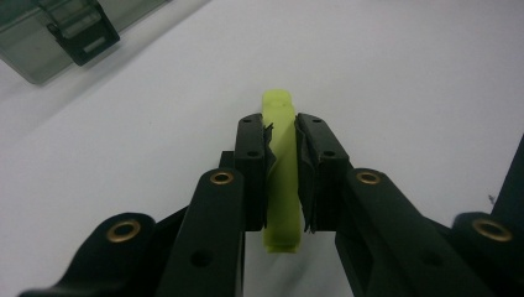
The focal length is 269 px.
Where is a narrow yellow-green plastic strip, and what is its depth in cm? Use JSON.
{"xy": [280, 167], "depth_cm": 9.7}
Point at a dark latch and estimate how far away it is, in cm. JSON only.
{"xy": [79, 28], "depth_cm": 13.4}
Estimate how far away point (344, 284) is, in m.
0.097
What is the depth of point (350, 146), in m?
0.124
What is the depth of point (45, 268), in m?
0.103
